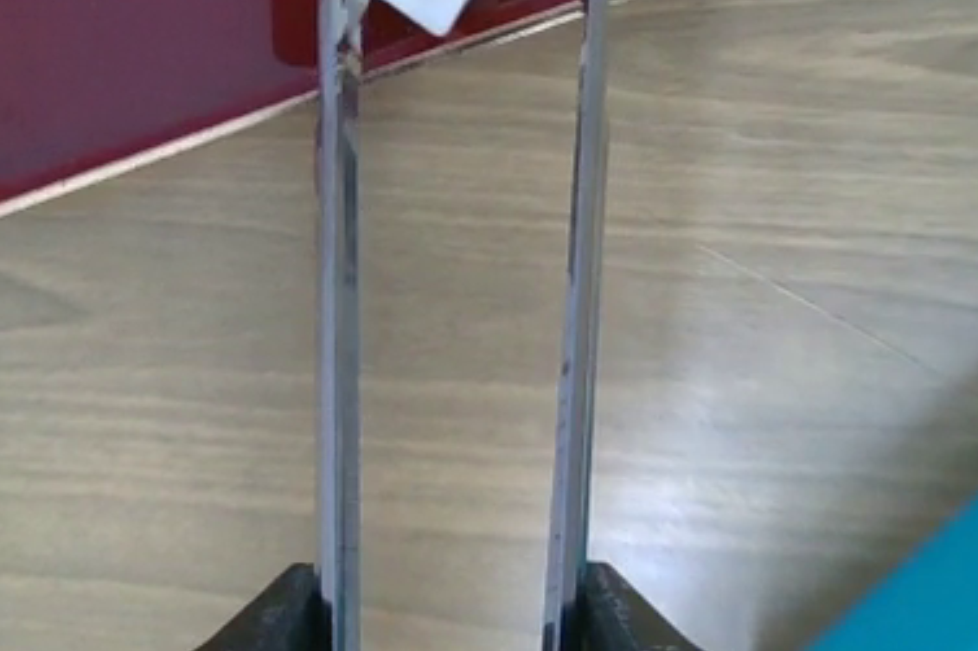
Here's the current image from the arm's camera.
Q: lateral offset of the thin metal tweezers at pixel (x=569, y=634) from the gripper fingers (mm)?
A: Right by 17 mm.
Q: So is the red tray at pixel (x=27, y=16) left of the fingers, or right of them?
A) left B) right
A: A
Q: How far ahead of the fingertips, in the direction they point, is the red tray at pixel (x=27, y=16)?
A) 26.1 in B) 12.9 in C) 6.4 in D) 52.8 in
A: C
